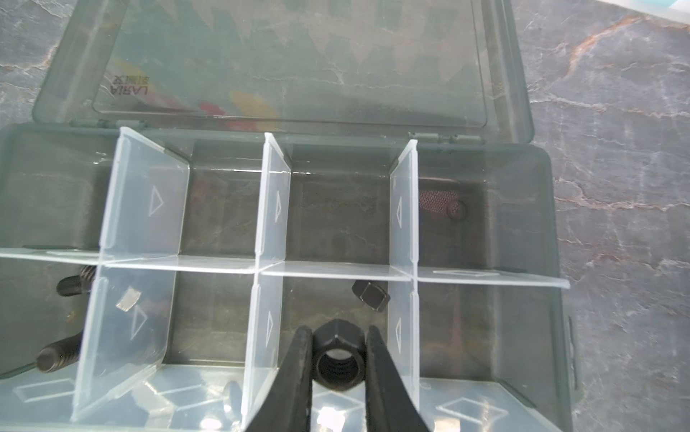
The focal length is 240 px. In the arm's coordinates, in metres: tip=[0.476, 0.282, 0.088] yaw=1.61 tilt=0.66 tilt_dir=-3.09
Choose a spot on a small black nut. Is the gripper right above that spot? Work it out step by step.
Small black nut: at (339, 360)
Spot straight below the gripper: (336, 345)
Gap right in the image ≈ 0.001 m
Gap up in the image ≈ -0.003 m
Image right, in the arm's axes = (cos(yaw), sin(yaw)) = (cos(1.61), sin(1.61)) = (-0.039, 0.999)
Image up, in the arm's axes = (-sin(yaw), cos(yaw)) = (-0.999, -0.039)
Move = gap right × image right + gap up × image up = 0.001 × (-0.039, 0.999) + (-0.003) × (-0.999, -0.039) = (0.003, 0.001) m
Goal = tip + move = (0.476, 0.282) + (0.003, 0.001) = (0.479, 0.283) m
Length of the move = √(0.003² + 0.001²) = 0.003 m
Lined up (within 0.02 m)? 0.003 < 0.02, so yes
